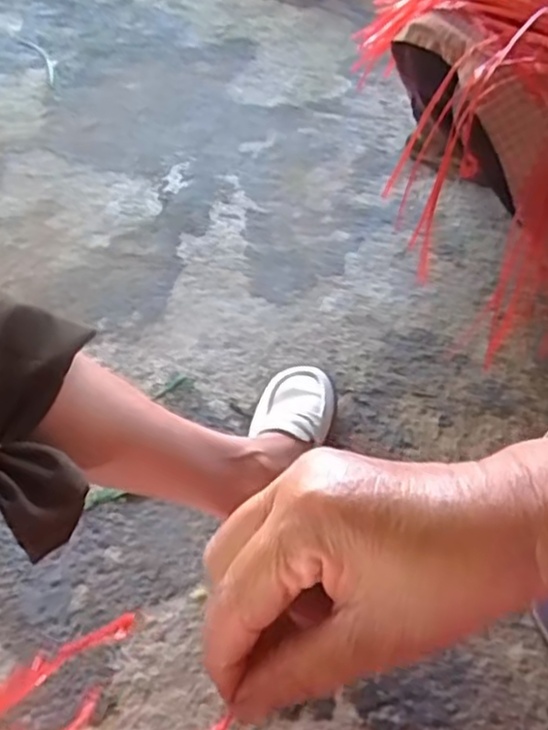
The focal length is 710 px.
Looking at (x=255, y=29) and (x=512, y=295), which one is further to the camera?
(x=255, y=29)

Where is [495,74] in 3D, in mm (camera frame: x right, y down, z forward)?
(187, -245, 575)

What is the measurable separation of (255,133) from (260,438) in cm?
61.5

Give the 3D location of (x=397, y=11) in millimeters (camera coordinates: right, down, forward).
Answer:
(129, -371, 707)

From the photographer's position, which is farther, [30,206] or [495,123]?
[30,206]

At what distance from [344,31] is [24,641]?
3.561ft

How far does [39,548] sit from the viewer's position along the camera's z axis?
49.7 centimetres

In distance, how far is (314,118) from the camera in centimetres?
110.9

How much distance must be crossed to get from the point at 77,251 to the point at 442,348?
0.501 metres

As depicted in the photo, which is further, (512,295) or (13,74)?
(13,74)

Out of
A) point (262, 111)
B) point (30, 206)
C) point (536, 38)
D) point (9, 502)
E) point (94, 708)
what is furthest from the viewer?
point (262, 111)

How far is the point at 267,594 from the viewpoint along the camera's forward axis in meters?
0.242

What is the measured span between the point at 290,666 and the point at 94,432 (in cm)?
34.7

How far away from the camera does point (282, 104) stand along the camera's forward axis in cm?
113.4

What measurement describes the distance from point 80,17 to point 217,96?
388 millimetres

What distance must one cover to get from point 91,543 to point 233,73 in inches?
32.68

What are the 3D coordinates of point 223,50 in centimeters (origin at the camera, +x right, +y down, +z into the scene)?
(-9.2, -57.2, 123.8)

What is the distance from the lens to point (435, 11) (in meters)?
0.632

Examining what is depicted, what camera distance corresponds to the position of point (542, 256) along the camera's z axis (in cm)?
67.5

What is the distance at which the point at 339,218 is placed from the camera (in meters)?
0.990

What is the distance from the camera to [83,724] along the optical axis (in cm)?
64.9

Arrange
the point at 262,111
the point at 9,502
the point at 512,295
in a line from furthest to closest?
the point at 262,111 → the point at 512,295 → the point at 9,502

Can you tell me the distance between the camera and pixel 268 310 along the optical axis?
897 mm
